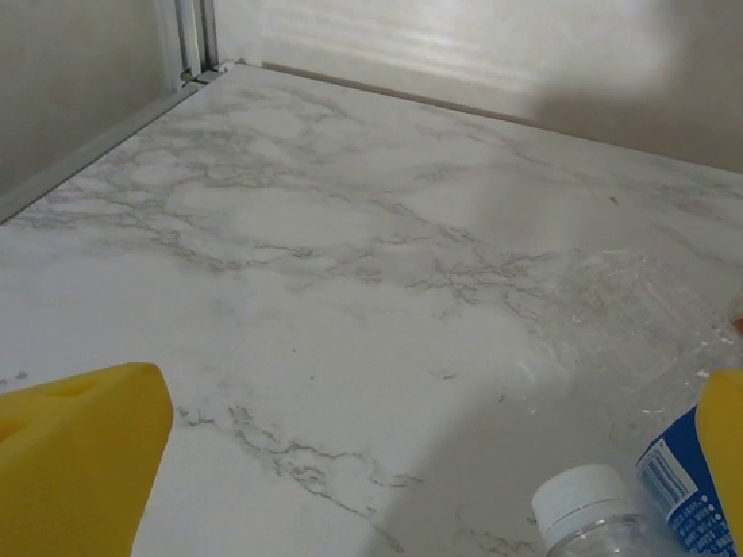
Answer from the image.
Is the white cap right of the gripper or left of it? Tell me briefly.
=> Hmm, right.
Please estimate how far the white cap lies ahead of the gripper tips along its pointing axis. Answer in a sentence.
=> That'd be 3.2 centimeters.
